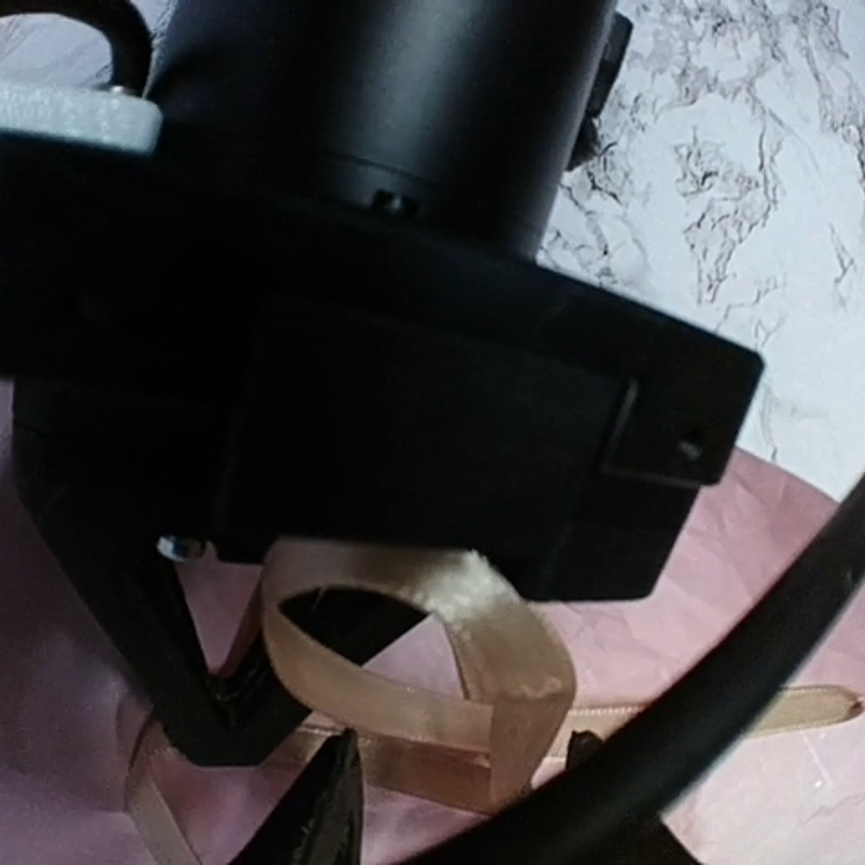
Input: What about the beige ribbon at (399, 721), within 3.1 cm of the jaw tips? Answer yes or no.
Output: yes
